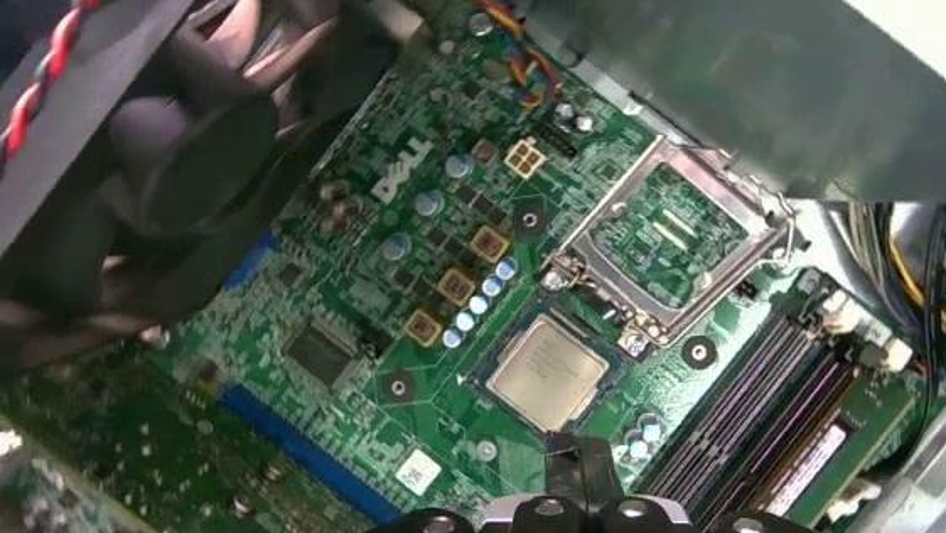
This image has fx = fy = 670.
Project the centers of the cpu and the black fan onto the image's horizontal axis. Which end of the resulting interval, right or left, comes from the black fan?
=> left
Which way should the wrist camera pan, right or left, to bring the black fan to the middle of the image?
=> left
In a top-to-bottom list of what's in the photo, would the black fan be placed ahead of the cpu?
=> yes
